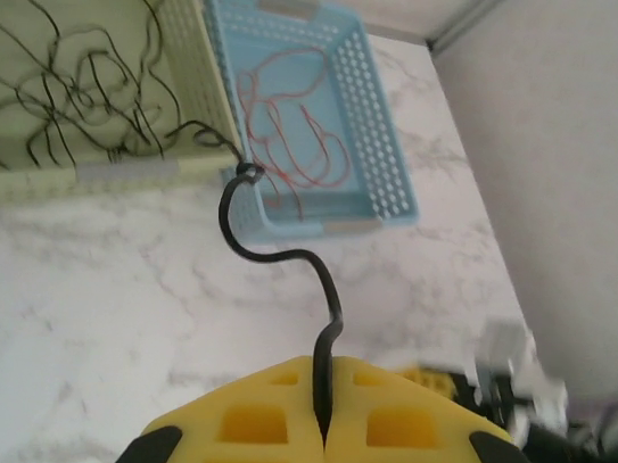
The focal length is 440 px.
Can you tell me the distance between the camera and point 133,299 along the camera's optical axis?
405 millimetres

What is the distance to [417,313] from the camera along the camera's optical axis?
581 millimetres

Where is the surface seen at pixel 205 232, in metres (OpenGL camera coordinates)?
(-0.107, -0.001, -0.463)

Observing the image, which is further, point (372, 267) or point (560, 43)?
point (560, 43)

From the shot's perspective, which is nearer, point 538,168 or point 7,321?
point 7,321

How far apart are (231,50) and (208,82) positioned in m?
0.13

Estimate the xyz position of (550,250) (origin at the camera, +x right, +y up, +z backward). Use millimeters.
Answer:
(403, -32, -725)

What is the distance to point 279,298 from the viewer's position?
48.2 centimetres

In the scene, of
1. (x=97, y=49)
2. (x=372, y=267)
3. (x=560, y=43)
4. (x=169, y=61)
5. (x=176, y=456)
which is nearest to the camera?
(x=176, y=456)

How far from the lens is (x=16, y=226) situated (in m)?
0.38

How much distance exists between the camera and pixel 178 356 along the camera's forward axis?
0.41 metres

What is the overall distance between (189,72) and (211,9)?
0.07 metres

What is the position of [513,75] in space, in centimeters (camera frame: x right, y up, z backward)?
(34.9, 26.5, -75.0)

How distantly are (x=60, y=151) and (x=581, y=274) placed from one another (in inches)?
28.69

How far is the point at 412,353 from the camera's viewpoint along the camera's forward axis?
555 millimetres

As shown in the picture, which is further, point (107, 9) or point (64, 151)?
point (107, 9)

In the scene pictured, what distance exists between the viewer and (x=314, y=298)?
0.51 m

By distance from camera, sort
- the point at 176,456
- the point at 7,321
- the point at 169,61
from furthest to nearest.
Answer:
1. the point at 169,61
2. the point at 7,321
3. the point at 176,456

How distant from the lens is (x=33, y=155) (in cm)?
39.5

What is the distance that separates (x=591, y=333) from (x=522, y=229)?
199 millimetres

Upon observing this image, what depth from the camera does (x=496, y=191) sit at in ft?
2.61

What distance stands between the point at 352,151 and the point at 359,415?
551 millimetres

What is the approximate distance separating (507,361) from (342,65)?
1.527 feet
